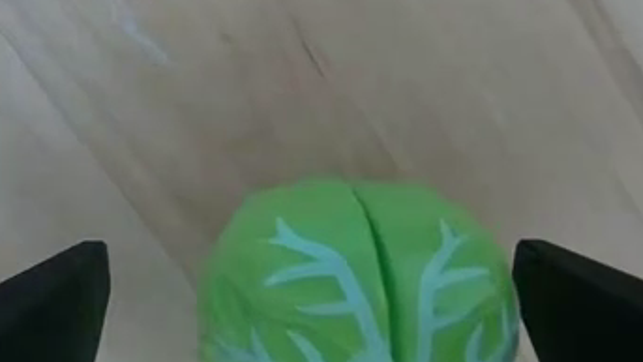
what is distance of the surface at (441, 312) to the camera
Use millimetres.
90 mm
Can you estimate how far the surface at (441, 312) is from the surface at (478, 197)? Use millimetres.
43 mm
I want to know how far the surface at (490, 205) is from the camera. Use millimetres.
128 mm
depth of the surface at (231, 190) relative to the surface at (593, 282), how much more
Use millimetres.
28 mm
